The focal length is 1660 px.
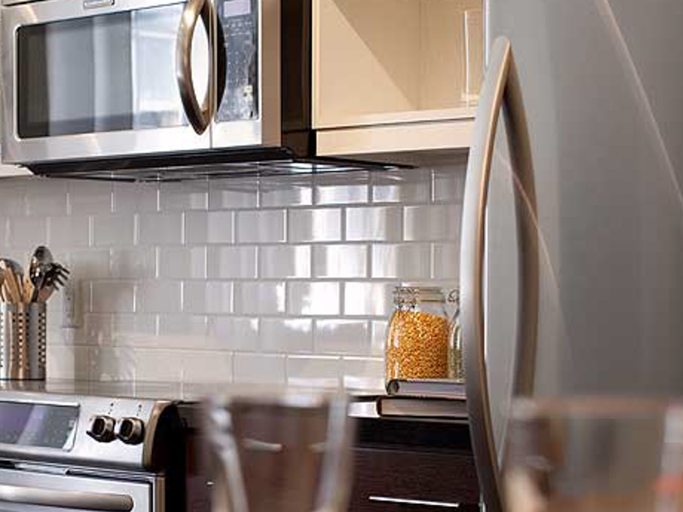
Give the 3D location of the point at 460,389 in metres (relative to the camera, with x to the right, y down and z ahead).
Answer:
(0.22, 0.25, 3.12)

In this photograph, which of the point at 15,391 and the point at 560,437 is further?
the point at 15,391

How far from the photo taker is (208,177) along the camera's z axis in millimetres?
3901

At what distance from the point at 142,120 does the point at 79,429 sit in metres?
0.69

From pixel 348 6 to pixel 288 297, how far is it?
0.73m

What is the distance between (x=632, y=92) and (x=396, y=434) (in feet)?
2.36

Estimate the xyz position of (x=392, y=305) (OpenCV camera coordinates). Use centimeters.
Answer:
(11, 11, 364)

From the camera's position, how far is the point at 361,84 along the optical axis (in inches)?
137

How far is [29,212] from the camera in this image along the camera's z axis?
438cm

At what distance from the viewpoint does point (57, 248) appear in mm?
4310

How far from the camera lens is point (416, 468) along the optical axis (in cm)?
280

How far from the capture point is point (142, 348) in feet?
13.5

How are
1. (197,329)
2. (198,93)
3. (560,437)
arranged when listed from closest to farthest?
(560,437)
(198,93)
(197,329)

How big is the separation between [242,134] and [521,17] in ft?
2.78

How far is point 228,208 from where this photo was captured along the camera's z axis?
155 inches

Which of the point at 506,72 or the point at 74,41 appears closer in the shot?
the point at 506,72

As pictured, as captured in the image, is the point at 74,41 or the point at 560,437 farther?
the point at 74,41

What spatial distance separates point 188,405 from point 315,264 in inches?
28.8

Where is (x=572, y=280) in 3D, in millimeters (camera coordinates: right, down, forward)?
(349, 38, 2527)

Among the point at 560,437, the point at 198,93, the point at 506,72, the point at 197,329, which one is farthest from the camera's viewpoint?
the point at 197,329

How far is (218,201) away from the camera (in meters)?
3.97

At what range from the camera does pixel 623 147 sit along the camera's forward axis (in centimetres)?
249

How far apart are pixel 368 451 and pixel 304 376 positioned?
92cm
